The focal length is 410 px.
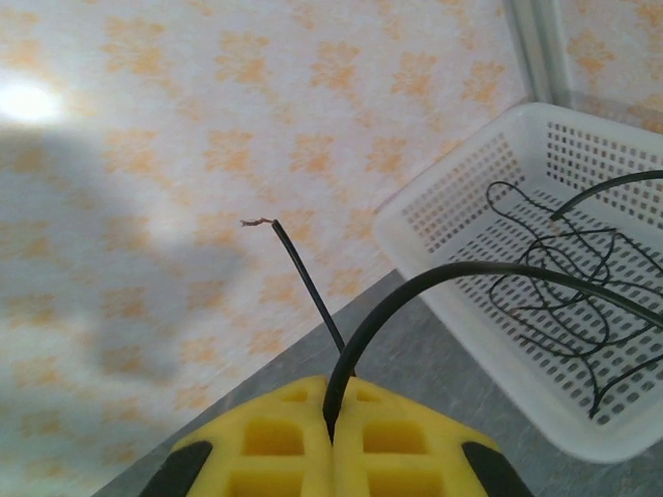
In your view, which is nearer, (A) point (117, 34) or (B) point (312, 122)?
(A) point (117, 34)

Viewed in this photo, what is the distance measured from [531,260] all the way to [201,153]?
0.392m

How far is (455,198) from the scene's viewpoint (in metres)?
0.530

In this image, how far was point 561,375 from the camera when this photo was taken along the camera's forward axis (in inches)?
15.25

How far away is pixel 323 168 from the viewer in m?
0.475

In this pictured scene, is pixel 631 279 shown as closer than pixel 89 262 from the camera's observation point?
Yes

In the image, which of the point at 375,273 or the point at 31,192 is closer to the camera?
the point at 31,192

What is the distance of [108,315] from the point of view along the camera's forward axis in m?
0.480

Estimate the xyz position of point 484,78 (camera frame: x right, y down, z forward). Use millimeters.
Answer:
(178, -200, 481)

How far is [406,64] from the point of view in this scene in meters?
0.440

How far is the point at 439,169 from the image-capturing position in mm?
513

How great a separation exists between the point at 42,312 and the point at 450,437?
0.522 m

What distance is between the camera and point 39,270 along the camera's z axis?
0.425 m

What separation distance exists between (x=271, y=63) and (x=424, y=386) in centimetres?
38.1

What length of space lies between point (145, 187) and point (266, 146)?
13.3 centimetres

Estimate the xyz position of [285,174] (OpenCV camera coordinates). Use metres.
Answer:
(-0.057, -0.081, 0.462)

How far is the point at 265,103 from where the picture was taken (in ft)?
1.355

